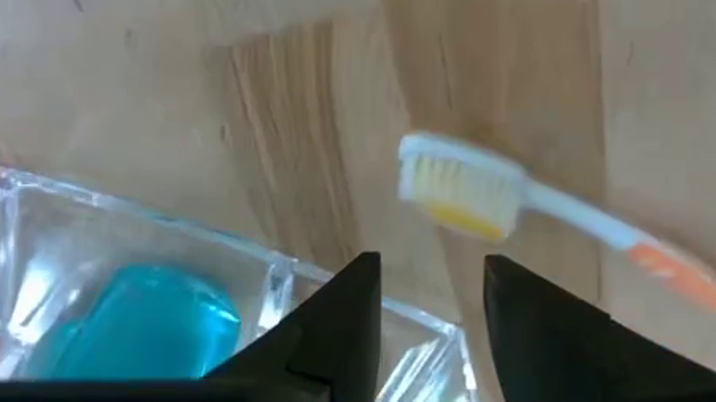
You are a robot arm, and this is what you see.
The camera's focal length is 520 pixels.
How far must the fingertips go to be at the toothbrush at x=470, y=188? Roughly is fine.
Answer: 1 inch
